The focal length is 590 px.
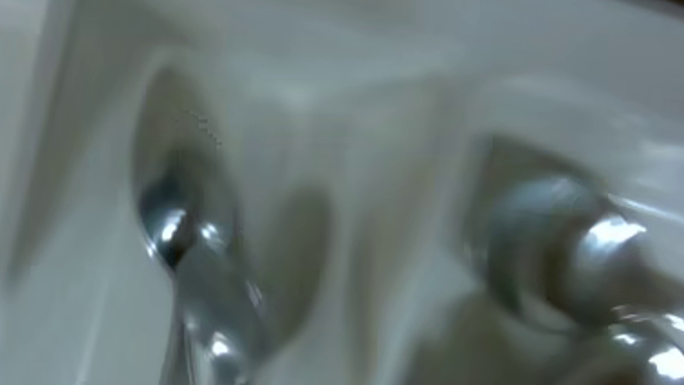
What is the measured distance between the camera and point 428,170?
0.147m

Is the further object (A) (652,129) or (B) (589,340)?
(B) (589,340)

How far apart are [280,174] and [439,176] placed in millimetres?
43

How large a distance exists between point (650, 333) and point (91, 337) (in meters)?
0.159

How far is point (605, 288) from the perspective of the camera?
0.166 m

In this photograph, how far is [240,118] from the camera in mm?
155

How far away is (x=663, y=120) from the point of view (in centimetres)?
13.1

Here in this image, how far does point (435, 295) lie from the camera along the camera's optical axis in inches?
6.19

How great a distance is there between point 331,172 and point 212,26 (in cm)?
4.8

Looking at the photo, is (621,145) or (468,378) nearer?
(621,145)

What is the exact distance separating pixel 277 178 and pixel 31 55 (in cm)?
7.4

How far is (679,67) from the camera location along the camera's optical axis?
0.130m

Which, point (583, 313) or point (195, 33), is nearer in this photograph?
point (195, 33)

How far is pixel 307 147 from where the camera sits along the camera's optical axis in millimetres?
159

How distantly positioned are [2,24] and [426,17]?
0.112 meters

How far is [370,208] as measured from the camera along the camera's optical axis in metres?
0.154

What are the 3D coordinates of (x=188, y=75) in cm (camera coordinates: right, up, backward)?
(-3.9, 2.9, -14.6)

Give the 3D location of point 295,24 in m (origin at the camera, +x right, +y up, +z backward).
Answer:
(-0.010, 0.034, -0.122)

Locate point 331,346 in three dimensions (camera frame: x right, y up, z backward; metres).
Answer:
(-0.003, -0.042, -0.160)

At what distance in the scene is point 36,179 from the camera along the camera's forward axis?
15.5 centimetres

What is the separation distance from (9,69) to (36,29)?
0.014 meters
